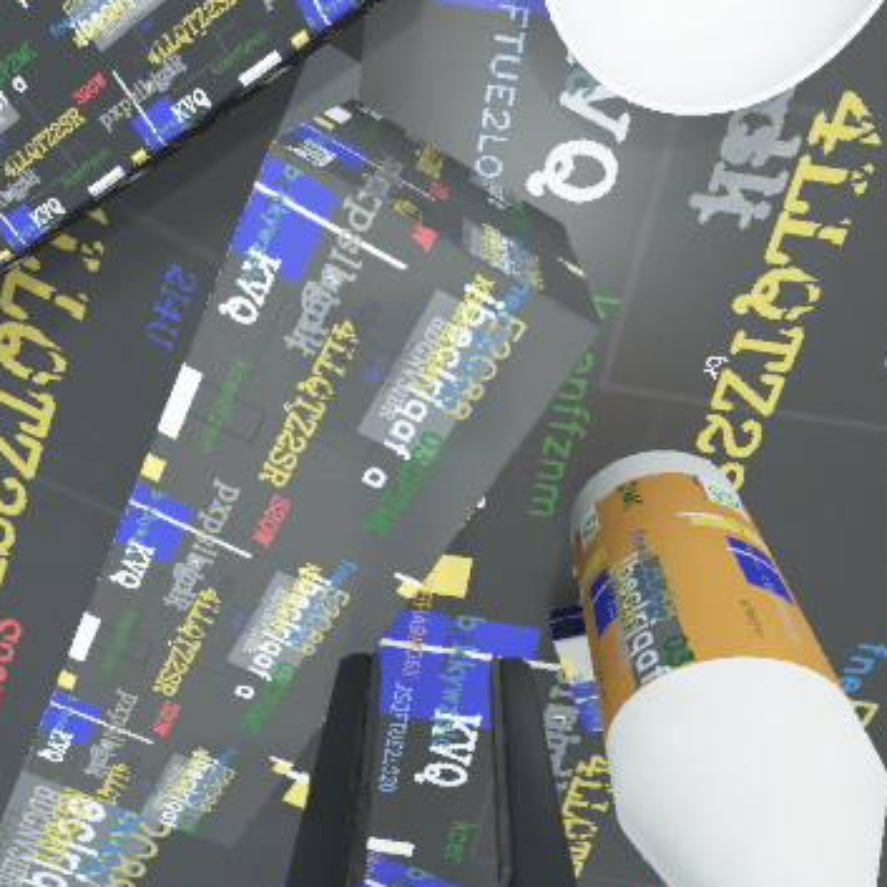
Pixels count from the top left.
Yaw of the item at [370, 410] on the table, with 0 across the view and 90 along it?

61°

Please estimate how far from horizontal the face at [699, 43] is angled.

42°

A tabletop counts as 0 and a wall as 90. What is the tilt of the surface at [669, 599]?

90°

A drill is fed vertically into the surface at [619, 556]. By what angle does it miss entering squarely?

90°

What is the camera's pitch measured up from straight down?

29°

